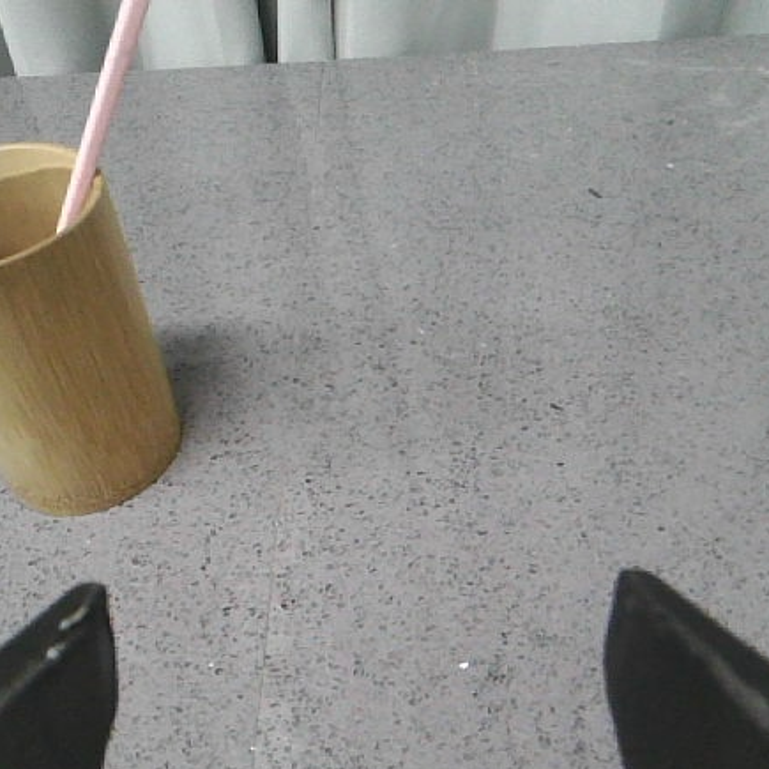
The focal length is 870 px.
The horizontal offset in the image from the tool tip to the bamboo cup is 11.3 cm left.
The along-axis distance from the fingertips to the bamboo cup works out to 18.0 cm.
